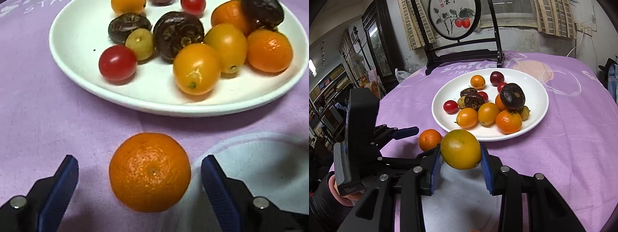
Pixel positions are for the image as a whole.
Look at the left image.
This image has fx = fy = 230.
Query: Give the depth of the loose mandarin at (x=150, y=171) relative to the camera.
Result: 104 millimeters
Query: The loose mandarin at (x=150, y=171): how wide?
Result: 43 millimeters
